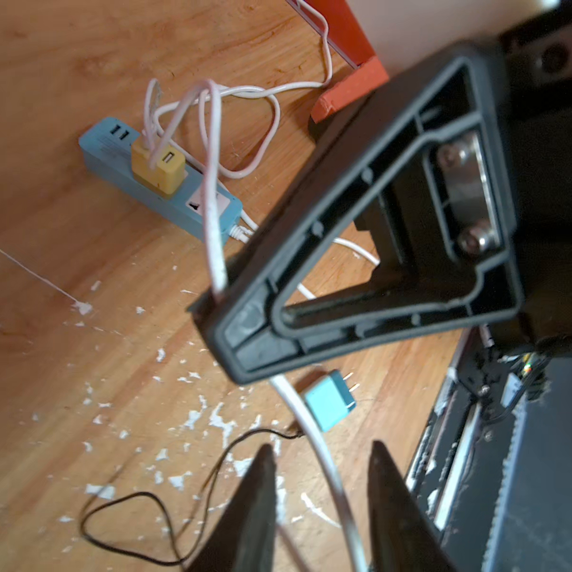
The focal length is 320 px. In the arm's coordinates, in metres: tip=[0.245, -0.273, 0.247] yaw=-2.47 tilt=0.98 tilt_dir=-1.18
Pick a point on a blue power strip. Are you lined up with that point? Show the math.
Blue power strip: at (107, 141)
Spot straight below the gripper: (220, 448)
Offset right in the picture ≈ -0.147 m
Offset up in the picture ≈ 0.254 m
Picture right, in the arm's axes = (cos(yaw), sin(yaw)) = (cos(-2.47), sin(-2.47)) = (-0.783, -0.622)
Picture up, in the arm's axes = (-sin(yaw), cos(yaw)) = (0.622, -0.783)
Move = offset right × picture right + offset up × picture up = -0.147 × (-0.783, -0.622) + 0.254 × (0.622, -0.783) = (0.273, -0.107) m
Target = tip + move = (0.245, -0.273) + (0.273, -0.107) = (0.518, -0.380) m
Distance to move = √(0.273² + (-0.107)²) = 0.293 m
Lined up (within 0.02 m)? 0.293 ≥ 0.02, so no
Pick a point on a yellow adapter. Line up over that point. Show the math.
Yellow adapter: at (164, 177)
Spot straight below the gripper: (220, 448)
Offset right in the picture ≈ -0.085 m
Offset up in the picture ≈ 0.211 m
Picture right, in the arm's axes = (cos(yaw), sin(yaw)) = (cos(-2.47), sin(-2.47)) = (-0.783, -0.622)
Picture up, in the arm's axes = (-sin(yaw), cos(yaw)) = (0.622, -0.783)
Move = offset right × picture right + offset up × picture up = -0.085 × (-0.783, -0.622) + 0.211 × (0.622, -0.783) = (0.198, -0.112) m
Target = tip + move = (0.245, -0.273) + (0.198, -0.112) = (0.443, -0.385) m
Distance to move = √(0.198² + (-0.112)²) = 0.227 m
Already lined up (within 0.02 m)? 0.227 ≥ 0.02, so no
